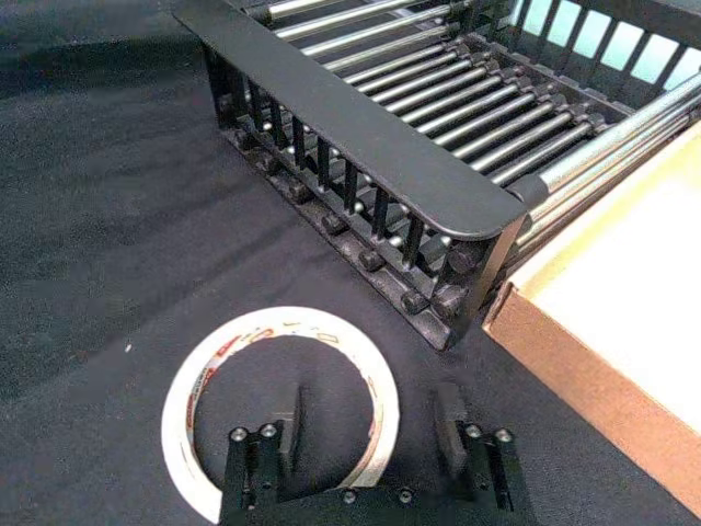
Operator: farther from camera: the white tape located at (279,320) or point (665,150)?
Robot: point (665,150)
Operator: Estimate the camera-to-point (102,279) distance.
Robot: about 22.0 cm
